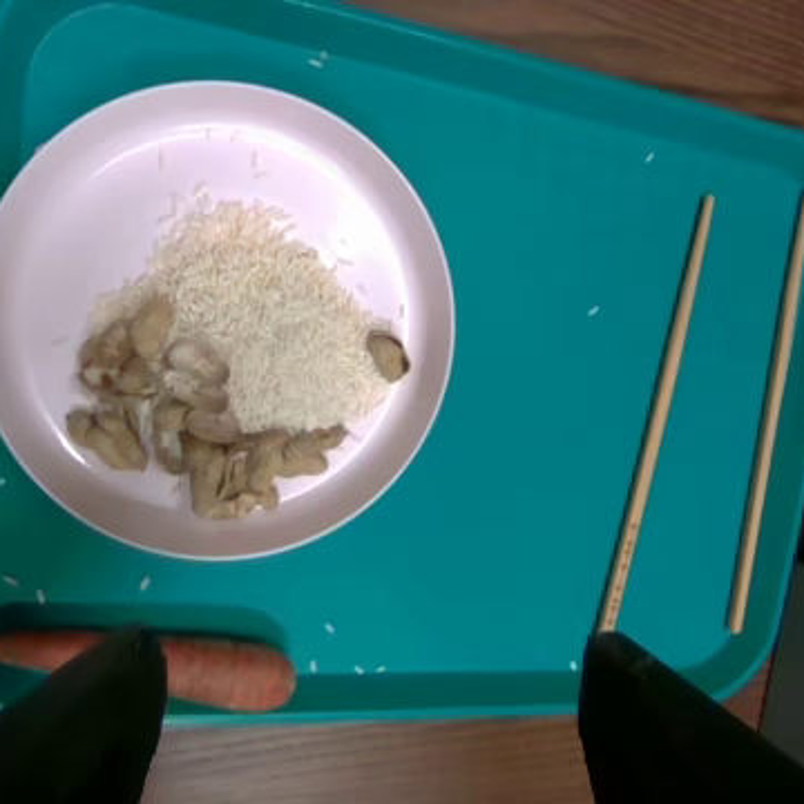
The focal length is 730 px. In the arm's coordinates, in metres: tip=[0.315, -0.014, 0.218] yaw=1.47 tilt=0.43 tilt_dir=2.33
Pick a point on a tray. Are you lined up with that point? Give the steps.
Tray: at (429, 610)
Spot straight below the gripper: (224, 424)
Error right in the image ≈ 0.098 m
Error up in the image ≈ -0.098 m
Image right, in the arm's axes = (cos(yaw), sin(yaw)) = (cos(1.47), sin(1.47)) = (0.101, 0.995)
Image up, in the arm's axes = (-sin(yaw), cos(yaw)) = (-0.995, 0.101)
Move = error right · image right + error up · image up = 0.098 · (0.101, 0.995) + (-0.098) · (-0.995, 0.101) = (0.107, 0.088) m
Goal = tip + move = (0.315, -0.014) + (0.107, 0.088) = (0.422, 0.074) m
Distance to move = √(0.107² + 0.088²) = 0.139 m
Lined up (within 0.02 m)? 0.139 ≥ 0.02, so no
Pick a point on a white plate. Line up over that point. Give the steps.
White plate: at (235, 141)
Spot straight below the gripper: (224, 424)
Error right in the image ≈ 0.008 m
Error up in the image ≈ 0.110 m
Image right, in the arm's axes = (cos(yaw), sin(yaw)) = (cos(1.47), sin(1.47)) = (0.101, 0.995)
Image up, in the arm's axes = (-sin(yaw), cos(yaw)) = (-0.995, 0.101)
Move = error right · image right + error up · image up = 0.008 · (0.101, 0.995) + 0.110 · (-0.995, 0.101) = (-0.109, 0.019) m
Goal = tip + move = (0.315, -0.014) + (-0.109, 0.019) = (0.206, 0.005) m
Distance to move = √((-0.109)² + 0.019²) = 0.111 m
Lined up to begin with (within 0.02 m)? 0.111 ≥ 0.02, so no
